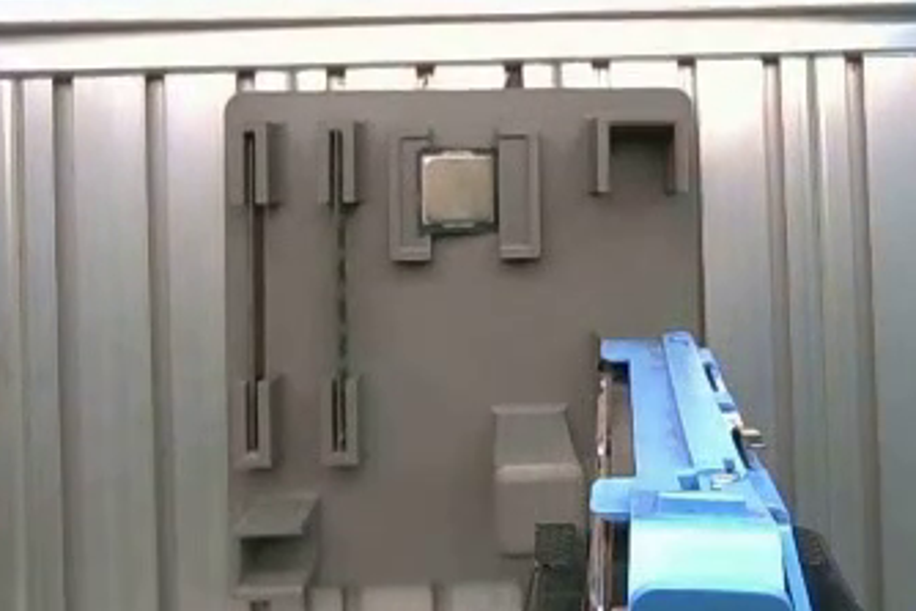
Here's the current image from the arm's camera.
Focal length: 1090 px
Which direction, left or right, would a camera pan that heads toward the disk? Right
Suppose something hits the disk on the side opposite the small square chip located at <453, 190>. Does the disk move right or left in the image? Left
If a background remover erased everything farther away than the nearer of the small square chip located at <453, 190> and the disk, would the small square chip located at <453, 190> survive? No
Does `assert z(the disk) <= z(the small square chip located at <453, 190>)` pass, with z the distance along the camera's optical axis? Yes
